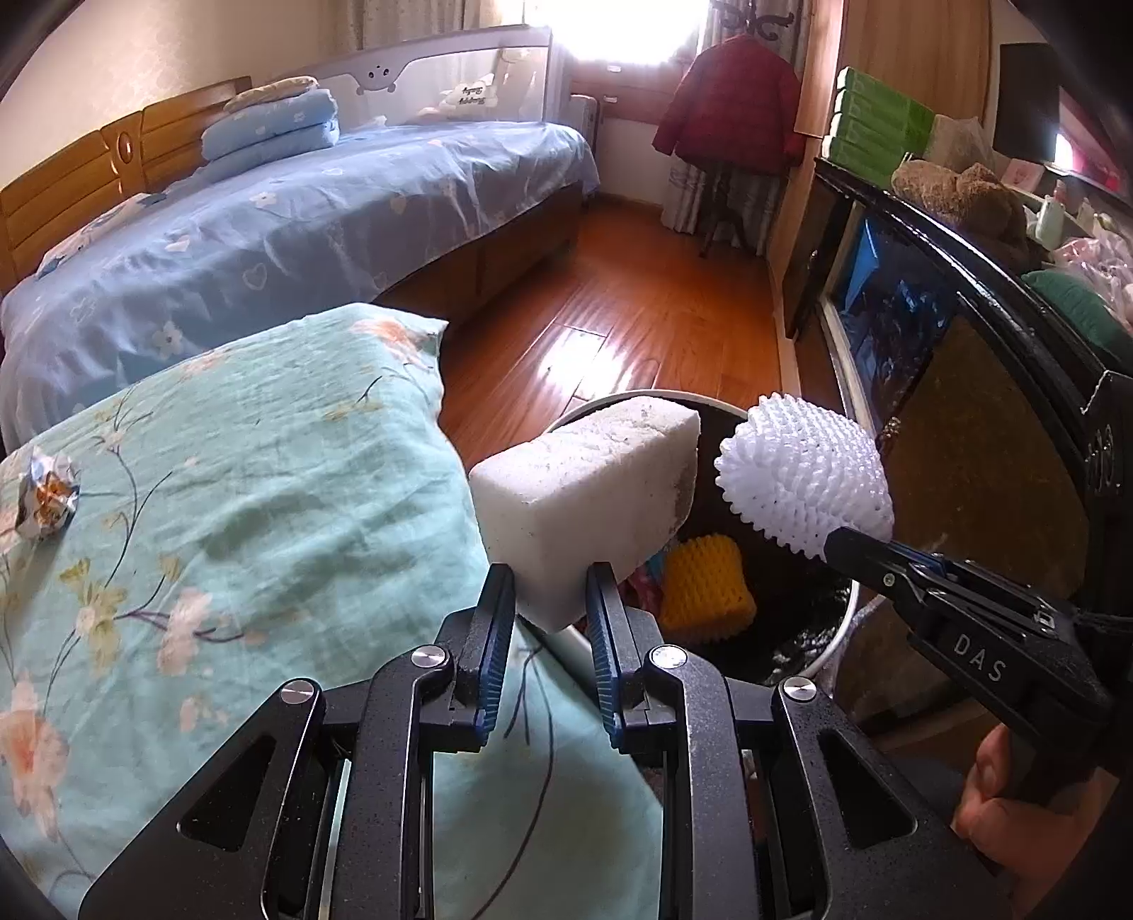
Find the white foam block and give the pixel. x=588, y=496
